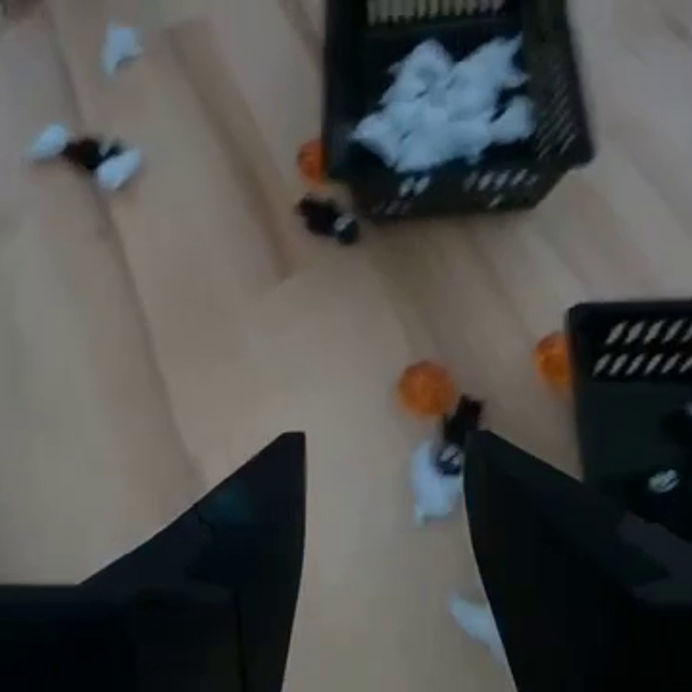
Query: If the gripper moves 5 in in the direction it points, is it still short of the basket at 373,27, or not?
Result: yes
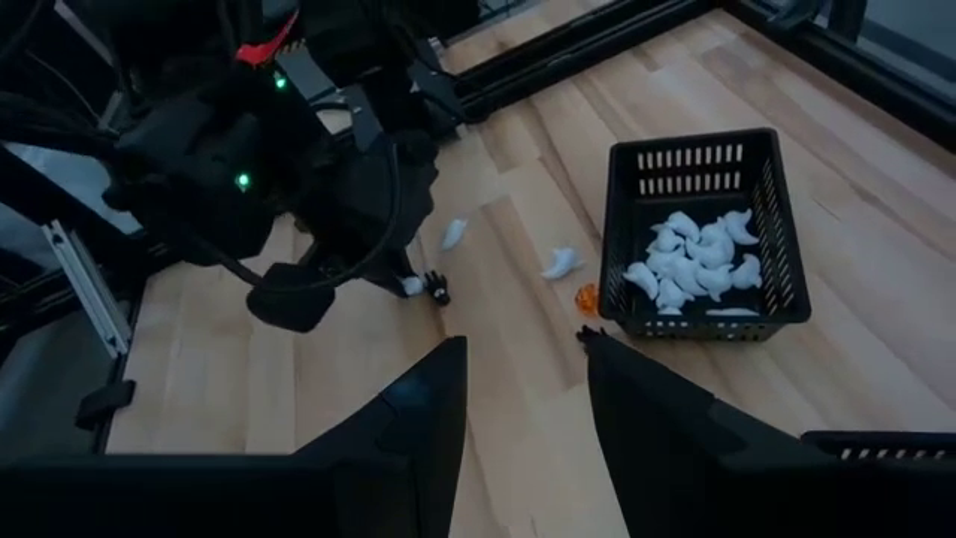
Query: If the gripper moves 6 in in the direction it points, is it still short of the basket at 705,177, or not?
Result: yes
